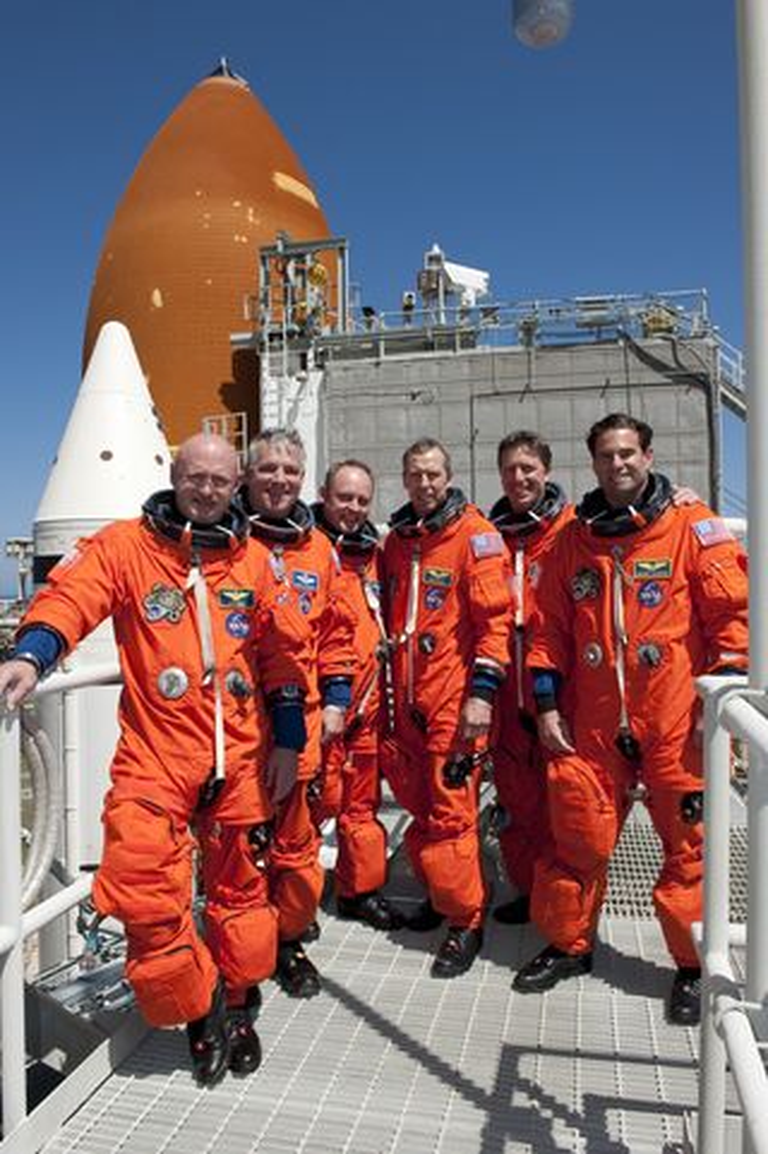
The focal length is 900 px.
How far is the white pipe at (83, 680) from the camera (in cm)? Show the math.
Edge pixels: (36, 686), (120, 673)
Physical size ≈ 24.4 cm
Size in pixels = √((120 − 36)² + (686 − 673)²) = 85 px
Depth = focal length × physical size ÷ size in pixels = 900 × 24.4 ÷ 85 = 258.4 cm
